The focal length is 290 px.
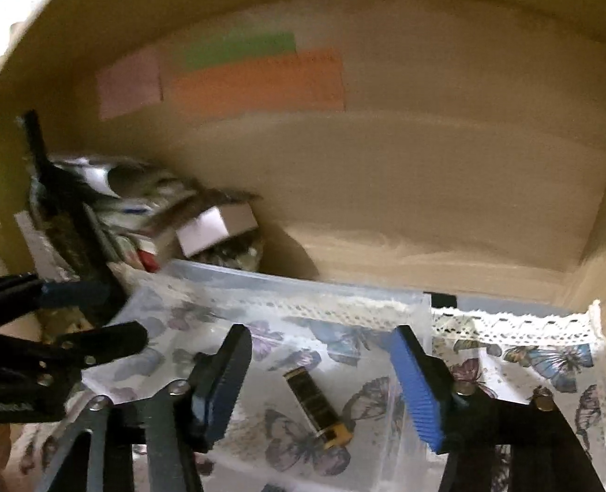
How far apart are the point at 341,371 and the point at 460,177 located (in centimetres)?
22.5

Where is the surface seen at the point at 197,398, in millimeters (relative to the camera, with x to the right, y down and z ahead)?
(-30, 42, 68)

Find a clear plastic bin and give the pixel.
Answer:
[308,286]

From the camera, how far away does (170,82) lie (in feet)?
0.974

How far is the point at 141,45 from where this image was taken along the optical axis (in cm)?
27.3

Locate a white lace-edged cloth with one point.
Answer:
(556, 353)

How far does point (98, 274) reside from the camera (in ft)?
0.956

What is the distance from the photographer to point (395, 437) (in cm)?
18.0

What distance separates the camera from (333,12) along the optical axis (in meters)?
0.209

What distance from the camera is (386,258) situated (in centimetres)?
34.1

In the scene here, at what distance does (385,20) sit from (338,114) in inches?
4.37

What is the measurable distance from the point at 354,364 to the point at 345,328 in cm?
4.4

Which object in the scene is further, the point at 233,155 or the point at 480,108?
the point at 233,155

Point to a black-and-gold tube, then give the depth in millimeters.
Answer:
(318,405), 204 millimeters

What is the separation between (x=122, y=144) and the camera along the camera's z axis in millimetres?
371

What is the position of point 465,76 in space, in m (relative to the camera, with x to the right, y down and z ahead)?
(0.148, -0.162, 0.205)

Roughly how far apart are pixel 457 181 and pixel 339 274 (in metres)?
0.189

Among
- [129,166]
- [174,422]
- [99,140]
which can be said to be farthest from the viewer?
[99,140]

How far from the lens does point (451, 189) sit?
271 mm

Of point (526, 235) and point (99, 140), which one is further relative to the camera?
point (99, 140)
